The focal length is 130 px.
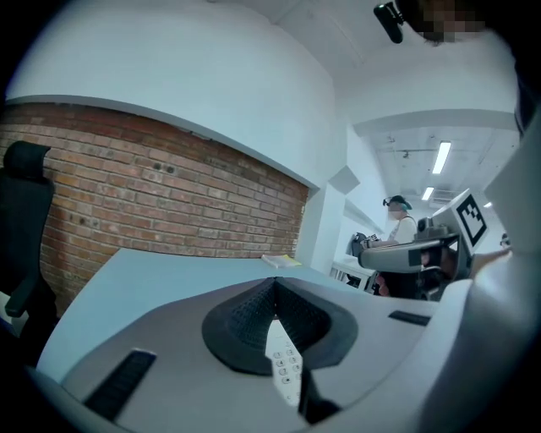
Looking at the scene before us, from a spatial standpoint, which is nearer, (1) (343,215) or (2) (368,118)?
(2) (368,118)

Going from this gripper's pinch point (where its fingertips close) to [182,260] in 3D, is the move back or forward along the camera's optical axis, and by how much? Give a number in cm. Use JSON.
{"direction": "forward", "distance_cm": 45.2}

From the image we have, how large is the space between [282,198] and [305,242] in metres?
0.439

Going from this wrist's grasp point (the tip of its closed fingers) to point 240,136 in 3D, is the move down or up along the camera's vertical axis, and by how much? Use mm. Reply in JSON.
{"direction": "up", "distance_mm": 476}

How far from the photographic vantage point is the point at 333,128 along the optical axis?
104.5cm

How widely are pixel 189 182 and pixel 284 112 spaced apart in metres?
0.777

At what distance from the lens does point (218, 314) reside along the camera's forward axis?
5.2 cm

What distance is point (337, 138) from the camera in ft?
3.272

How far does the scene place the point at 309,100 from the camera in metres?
0.889

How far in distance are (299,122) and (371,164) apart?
7.048 ft

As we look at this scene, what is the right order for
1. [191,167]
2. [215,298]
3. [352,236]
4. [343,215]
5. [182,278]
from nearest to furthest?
1. [215,298]
2. [182,278]
3. [191,167]
4. [343,215]
5. [352,236]

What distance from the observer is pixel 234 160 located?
742 mm

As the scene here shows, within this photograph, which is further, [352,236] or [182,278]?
[352,236]

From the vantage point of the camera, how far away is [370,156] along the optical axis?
2.027m

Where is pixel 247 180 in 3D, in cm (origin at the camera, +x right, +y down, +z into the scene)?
(-16.2, -22.8, 81.0)

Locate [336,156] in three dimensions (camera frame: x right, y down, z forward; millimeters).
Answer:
(560, -507, 981)

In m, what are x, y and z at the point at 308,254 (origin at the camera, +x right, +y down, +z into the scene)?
(0.310, 0.334, 1.052)

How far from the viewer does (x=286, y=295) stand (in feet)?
0.286

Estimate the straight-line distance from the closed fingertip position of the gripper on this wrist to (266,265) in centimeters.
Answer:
76.9

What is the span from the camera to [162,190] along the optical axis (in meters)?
0.529

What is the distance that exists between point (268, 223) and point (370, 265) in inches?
32.92

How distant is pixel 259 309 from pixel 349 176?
126.3 centimetres

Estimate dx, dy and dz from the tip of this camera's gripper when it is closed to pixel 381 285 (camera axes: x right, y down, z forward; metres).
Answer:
(0.148, 0.046, 0.025)

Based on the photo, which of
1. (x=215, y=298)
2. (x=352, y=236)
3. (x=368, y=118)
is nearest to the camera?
(x=215, y=298)

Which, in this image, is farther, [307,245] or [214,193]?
[307,245]

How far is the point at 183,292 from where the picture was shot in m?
0.354

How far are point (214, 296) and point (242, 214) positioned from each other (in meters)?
0.768
